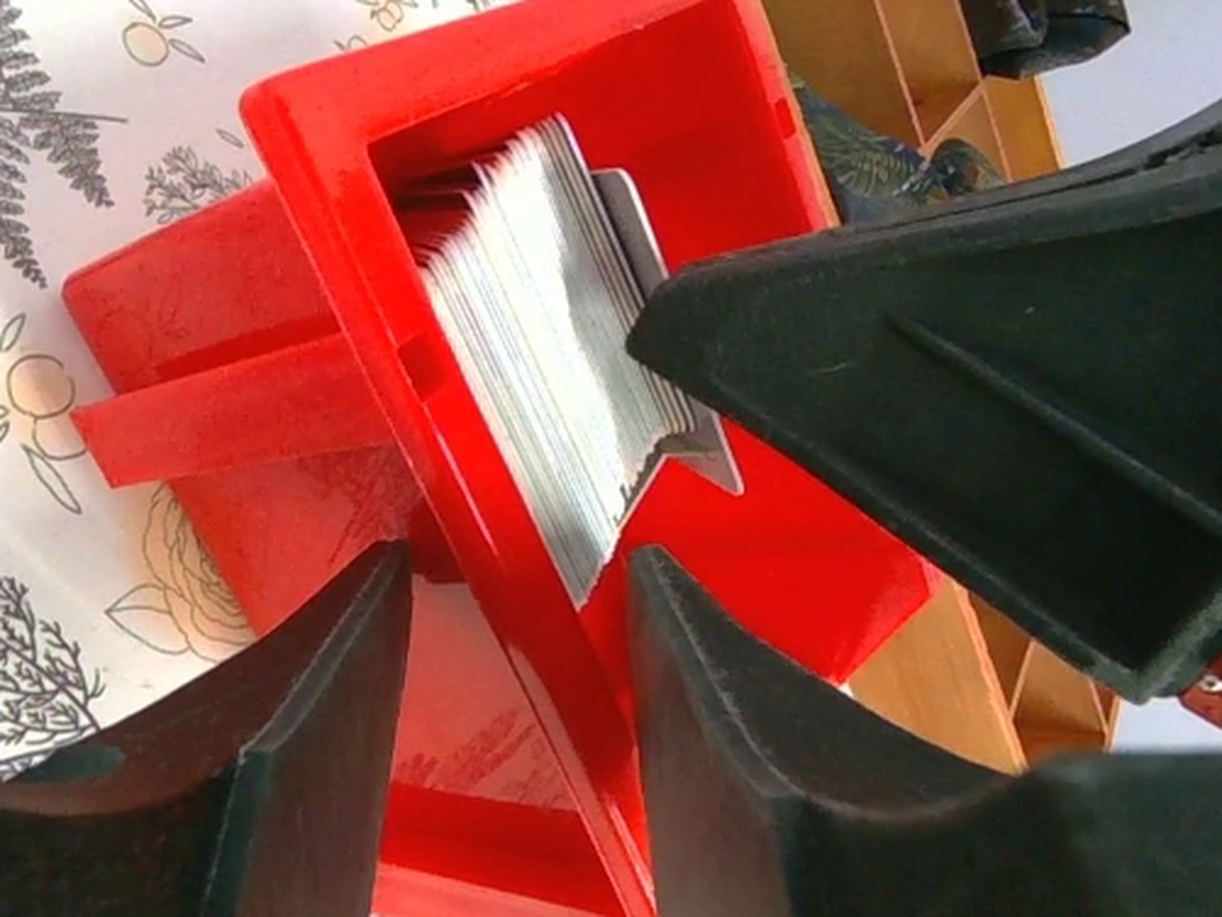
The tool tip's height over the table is 6cm.
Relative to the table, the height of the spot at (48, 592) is 0cm.
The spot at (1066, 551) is 13cm above the table.
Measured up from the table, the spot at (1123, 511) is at 13cm.
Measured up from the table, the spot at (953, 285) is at 12cm.
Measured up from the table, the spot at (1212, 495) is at 14cm.
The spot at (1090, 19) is 8cm above the table.
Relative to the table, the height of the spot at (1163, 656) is 14cm.
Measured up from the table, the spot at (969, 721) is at 4cm.
